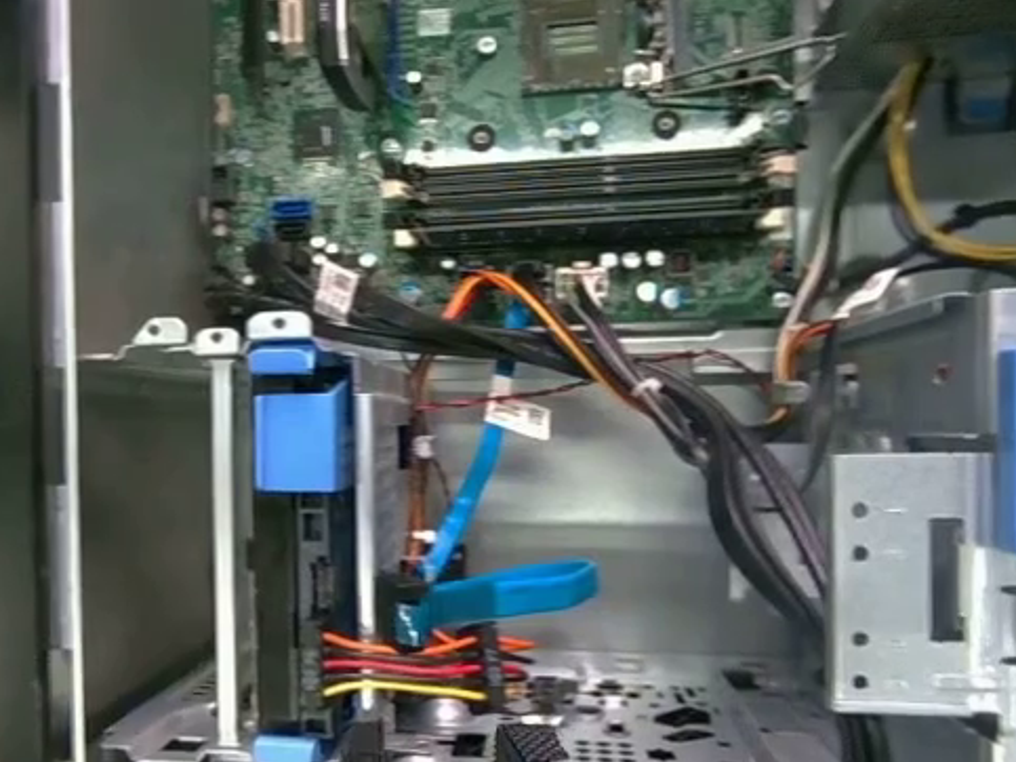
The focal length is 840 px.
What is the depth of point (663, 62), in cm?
33.5
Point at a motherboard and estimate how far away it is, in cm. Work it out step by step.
Location: (556, 102)
Edges: (215, 125), (798, 125)
Size in pixels = 798 - 215 = 583 px
True size ≈ 24.7 cm
Depth = focal length × true size / size in pixels = 840 × 24.7 / 583 = 35.6 cm
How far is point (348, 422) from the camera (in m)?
0.239
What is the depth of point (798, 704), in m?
0.322
